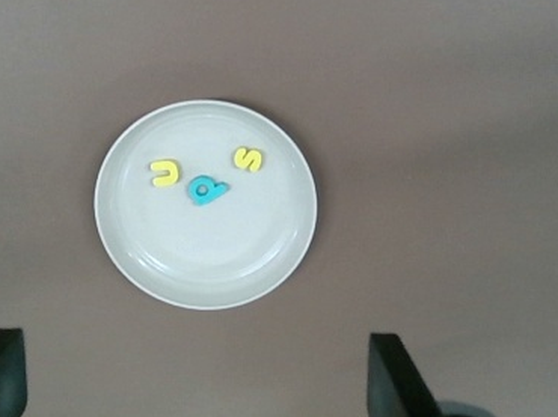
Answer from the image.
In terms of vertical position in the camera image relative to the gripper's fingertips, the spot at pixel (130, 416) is further down.
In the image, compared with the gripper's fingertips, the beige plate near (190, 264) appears higher.
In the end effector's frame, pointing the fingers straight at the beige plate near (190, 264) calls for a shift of 1.3 inches to the left and 4.3 inches down.
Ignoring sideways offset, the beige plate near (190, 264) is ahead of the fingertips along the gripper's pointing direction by 14.9 inches.
